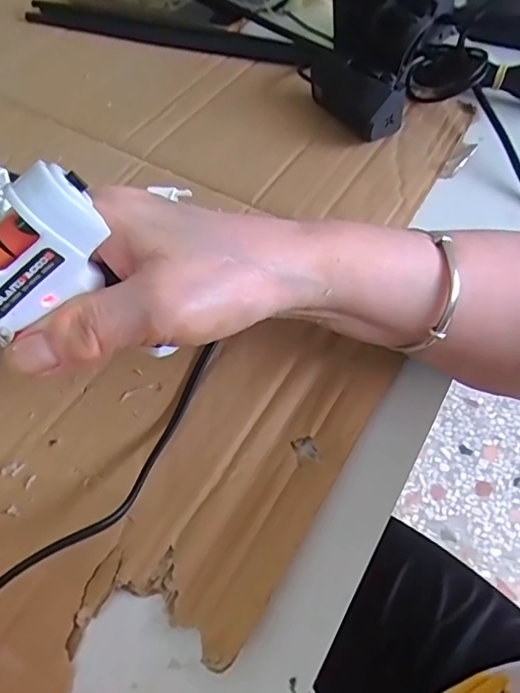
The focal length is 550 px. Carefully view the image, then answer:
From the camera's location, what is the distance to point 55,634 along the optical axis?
8.73 inches

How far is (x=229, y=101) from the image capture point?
17.72 inches

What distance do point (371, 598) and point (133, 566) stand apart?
275 mm

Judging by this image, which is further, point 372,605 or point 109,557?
point 372,605

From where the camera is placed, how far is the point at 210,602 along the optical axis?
0.23 metres

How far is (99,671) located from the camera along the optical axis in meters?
0.22

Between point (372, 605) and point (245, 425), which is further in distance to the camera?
point (372, 605)

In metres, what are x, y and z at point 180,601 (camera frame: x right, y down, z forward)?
(-0.032, 0.103, 0.228)

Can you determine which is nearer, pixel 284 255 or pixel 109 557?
pixel 284 255

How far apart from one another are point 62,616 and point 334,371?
16.1 centimetres

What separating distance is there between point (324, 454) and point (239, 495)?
4.3 centimetres

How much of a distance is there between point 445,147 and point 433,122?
0.04 metres

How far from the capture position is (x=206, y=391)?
281 millimetres

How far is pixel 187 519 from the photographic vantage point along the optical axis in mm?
249

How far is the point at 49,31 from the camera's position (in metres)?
0.49

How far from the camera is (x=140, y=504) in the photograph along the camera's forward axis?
24.9 centimetres

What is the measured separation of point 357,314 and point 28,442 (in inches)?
6.50

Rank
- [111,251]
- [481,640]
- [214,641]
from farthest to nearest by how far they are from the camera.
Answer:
[481,640] → [214,641] → [111,251]

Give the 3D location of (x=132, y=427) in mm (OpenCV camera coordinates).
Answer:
(-62, 39, 269)

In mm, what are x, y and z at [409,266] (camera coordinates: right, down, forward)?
(64, -35, 235)

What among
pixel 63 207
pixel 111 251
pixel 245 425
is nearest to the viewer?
pixel 63 207

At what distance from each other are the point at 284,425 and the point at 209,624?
0.09 metres

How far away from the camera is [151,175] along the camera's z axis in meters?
0.38
